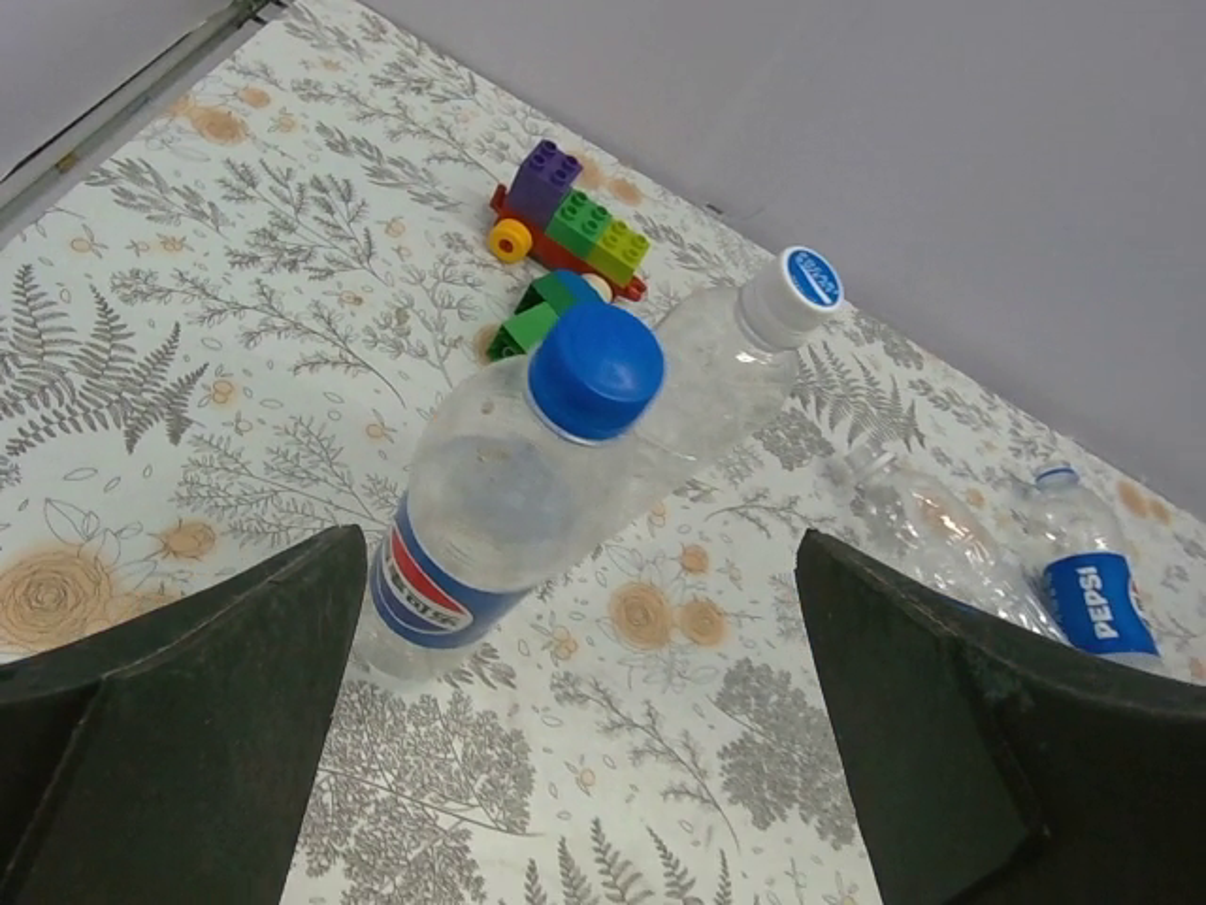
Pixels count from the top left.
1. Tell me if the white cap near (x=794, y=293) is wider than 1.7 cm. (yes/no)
yes
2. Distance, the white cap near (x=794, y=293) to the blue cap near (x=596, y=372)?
12.1 cm
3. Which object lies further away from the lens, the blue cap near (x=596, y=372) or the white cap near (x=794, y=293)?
the white cap
